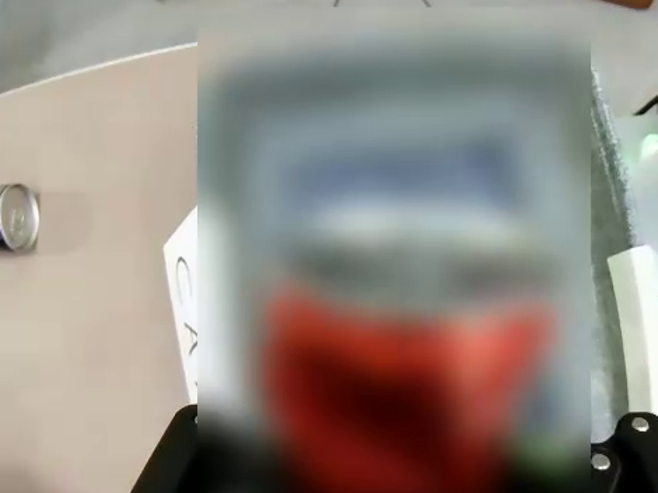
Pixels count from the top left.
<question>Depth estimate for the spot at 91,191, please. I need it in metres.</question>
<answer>0.319 metres</answer>
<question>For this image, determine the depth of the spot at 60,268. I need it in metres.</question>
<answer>0.304 metres</answer>
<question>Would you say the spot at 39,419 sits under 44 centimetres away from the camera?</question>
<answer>Yes</answer>
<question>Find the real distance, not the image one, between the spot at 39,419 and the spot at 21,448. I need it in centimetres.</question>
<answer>2.6 centimetres</answer>
